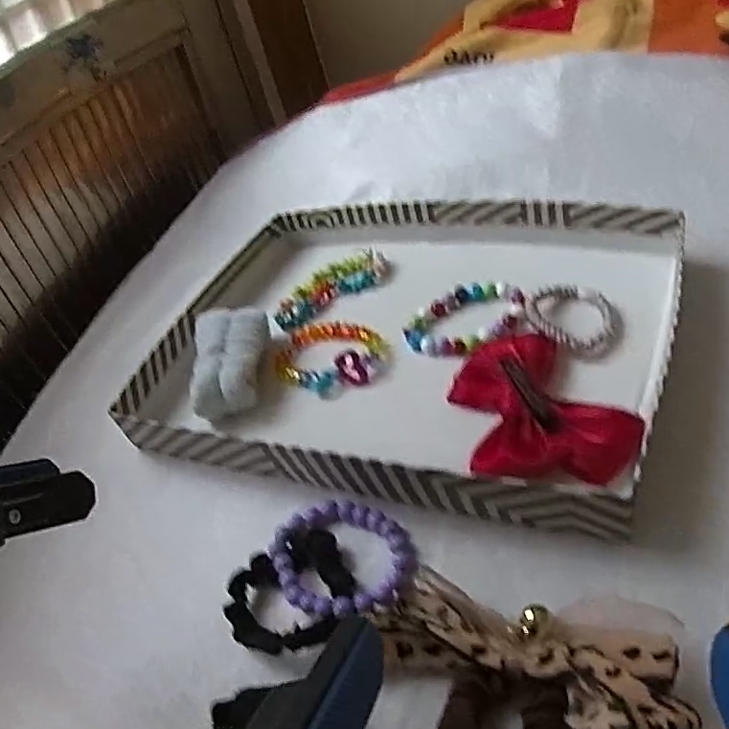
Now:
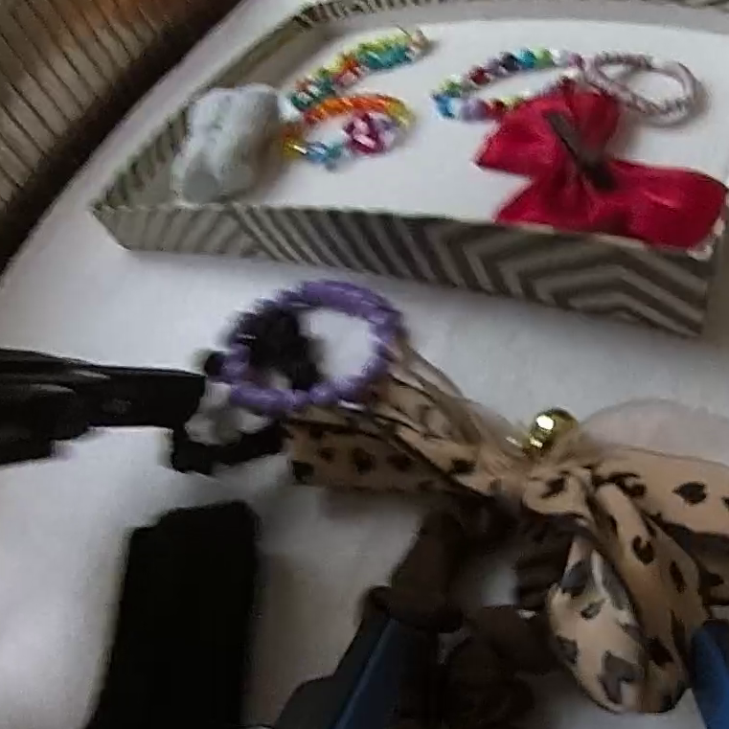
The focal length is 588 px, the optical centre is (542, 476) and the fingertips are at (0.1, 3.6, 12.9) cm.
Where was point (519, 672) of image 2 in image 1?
out of view
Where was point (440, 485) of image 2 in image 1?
[463, 663]
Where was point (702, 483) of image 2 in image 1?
[638, 646]
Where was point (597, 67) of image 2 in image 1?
[534, 305]
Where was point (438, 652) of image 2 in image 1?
out of view
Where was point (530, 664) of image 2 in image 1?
out of view
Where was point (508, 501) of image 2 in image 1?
[513, 671]
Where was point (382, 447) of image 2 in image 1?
[419, 640]
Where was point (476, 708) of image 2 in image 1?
out of view
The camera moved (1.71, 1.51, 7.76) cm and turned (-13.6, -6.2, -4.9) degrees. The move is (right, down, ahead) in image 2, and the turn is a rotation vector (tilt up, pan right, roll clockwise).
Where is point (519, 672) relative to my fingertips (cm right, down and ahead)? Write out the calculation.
Match in image 1: out of view, so can't triangulate
Estimated depth: about 13.7 cm
Right of the camera: about -0.5 cm
Down from the camera: about 4.8 cm
Offset = (right, down, depth) - fingertips = (-0.5, 4.8, 13.7) - (0.1, 3.6, 12.9) = (-0.6, 1.2, 0.8) cm
Would closing now pinch that exact spot? maybe
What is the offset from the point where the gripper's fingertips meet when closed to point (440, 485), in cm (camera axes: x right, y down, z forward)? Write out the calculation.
Match in image 1: (463, 663)
Lens distortion: small
Without the rotation = (463, 663) rotated by (13.6, 6.2, 4.9) degrees = (520, 512)
Shift in x = 520 - 440 = 80 px
Pixels from centre = 520 - 542 = -22 px
Depth = (focal length * move right - pixels from centre * move ahead) / shift = (588 * 1.71 - (-22) * 7.76) / 80 = (1005.48 - (-170.72)) / 80 = 1176.2 / 80 = 14.7 cm
Right of the camera = (x - centre x) * depth / focal length = (440 - 542) * 14.7 / 588 = -2.5 cm
Down from the camera = (y - centre y) * depth / focal length = (485 - 476) * 14.7 / 588 = 0.2 cm
Offset = (right, down, depth) - fingertips = (-2.5, 0.2, 14.7) - (0.1, 3.6, 12.9) = (-2.6, -3.4, 1.8) cm
Would closing now pinch that exact spot? no
